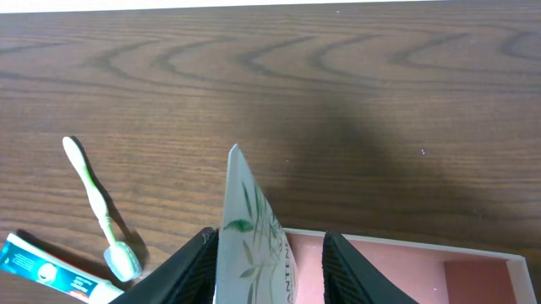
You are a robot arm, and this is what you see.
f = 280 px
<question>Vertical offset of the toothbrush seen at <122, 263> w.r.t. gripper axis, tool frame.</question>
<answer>Down: 0.123 meters.</answer>
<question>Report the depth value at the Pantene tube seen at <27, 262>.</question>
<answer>0.260 meters.</answer>
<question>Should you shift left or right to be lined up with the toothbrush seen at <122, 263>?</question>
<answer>Left.</answer>
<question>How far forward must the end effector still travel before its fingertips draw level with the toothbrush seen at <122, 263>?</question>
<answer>0.109 meters.</answer>
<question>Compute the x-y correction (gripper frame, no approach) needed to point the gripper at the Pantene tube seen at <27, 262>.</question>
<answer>Left: 0.230 meters; down: 0.134 meters.</answer>
